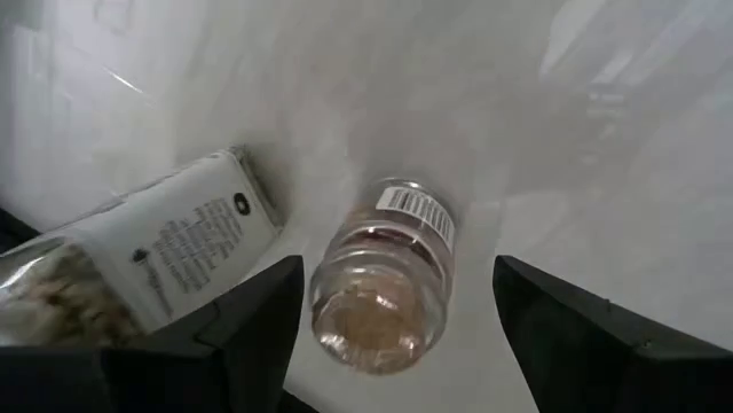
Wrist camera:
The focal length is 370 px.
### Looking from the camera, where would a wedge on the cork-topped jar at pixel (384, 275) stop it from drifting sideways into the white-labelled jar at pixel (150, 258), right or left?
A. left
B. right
A.

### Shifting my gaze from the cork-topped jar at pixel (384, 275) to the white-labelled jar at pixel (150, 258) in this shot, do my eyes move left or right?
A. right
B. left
B.

